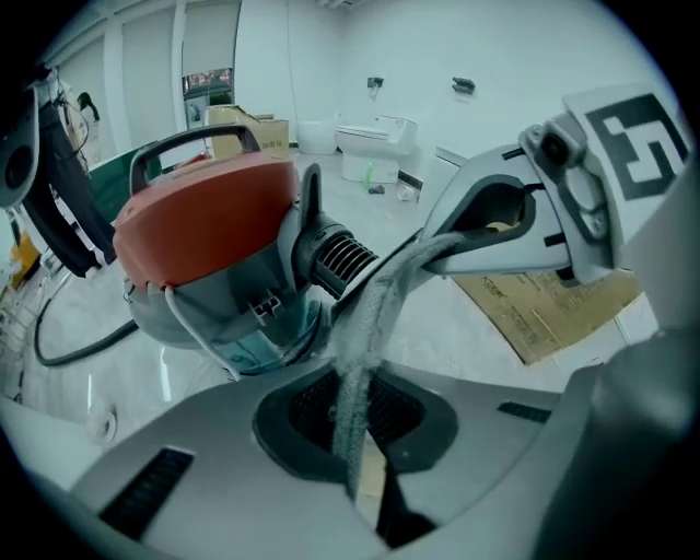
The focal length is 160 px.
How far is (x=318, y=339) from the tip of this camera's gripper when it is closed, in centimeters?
29.6

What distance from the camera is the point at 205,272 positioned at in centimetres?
10.0

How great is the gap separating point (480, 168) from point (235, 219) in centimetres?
17.2

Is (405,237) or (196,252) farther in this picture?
(405,237)

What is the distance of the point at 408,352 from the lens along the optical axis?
0.465 metres

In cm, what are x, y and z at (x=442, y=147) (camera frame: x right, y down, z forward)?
(39.1, -54.3, 52.7)

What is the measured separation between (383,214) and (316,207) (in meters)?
0.977

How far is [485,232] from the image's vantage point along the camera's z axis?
0.103 metres

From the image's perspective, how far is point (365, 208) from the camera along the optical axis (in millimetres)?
1031

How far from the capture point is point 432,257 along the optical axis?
0.350 feet

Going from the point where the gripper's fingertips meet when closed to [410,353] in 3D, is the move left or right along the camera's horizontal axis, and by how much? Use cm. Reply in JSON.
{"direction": "right", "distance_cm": 18.3}

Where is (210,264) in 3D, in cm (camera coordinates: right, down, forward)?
(-10.1, -1.0, 10.0)

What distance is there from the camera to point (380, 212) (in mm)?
1025

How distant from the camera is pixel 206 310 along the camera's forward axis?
0.114 meters

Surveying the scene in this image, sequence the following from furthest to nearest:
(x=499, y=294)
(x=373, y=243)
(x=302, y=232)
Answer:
1. (x=373, y=243)
2. (x=499, y=294)
3. (x=302, y=232)

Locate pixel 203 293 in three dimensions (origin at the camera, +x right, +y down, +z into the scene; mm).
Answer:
(-115, 13, 106)

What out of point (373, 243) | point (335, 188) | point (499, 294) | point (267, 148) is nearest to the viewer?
point (499, 294)

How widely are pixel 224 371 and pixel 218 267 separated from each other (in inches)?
16.79

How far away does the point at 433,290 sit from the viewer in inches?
25.64

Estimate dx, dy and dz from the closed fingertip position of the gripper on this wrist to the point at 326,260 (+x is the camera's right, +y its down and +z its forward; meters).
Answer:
(-0.025, -0.066, 0.016)

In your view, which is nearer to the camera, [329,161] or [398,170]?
[398,170]

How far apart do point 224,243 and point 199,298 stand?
51 mm

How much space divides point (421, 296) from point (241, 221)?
0.644 meters

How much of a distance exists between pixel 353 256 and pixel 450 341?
0.568 metres

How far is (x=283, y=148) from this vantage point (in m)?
1.443

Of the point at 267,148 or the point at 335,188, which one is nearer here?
the point at 335,188

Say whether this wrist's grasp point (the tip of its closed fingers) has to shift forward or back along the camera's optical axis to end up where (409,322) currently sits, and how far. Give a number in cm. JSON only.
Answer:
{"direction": "forward", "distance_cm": 42.8}
